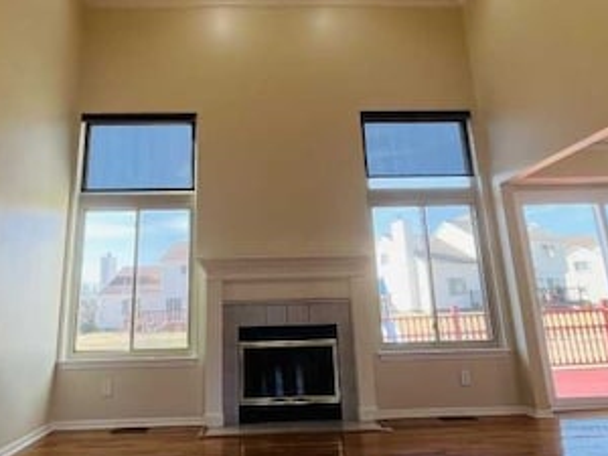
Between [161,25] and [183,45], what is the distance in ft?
1.05

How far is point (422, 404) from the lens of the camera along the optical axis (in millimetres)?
4920

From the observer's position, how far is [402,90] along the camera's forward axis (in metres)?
5.37

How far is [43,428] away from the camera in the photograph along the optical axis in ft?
14.1

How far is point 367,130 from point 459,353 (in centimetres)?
219

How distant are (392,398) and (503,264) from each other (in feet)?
5.06

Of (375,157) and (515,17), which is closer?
(515,17)

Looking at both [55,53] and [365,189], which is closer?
[55,53]

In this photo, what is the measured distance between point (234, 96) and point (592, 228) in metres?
3.60

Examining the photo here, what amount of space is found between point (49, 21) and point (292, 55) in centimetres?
229

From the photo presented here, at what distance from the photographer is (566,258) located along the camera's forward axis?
525 centimetres

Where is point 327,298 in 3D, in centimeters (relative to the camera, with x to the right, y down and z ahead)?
(19, 59, 494)

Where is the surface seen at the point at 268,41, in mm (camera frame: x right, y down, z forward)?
(-368, -1910, 5299)

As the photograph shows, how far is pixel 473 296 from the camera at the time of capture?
5.20 m

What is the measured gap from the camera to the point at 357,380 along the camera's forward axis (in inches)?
191

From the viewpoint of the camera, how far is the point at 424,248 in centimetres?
523

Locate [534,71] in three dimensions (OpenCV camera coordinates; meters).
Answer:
(1.78, -1.24, 4.24)

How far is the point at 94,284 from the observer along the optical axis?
486 centimetres

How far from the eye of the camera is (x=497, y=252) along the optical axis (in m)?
5.18

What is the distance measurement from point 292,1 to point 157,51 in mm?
1490

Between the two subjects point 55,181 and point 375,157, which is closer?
point 55,181
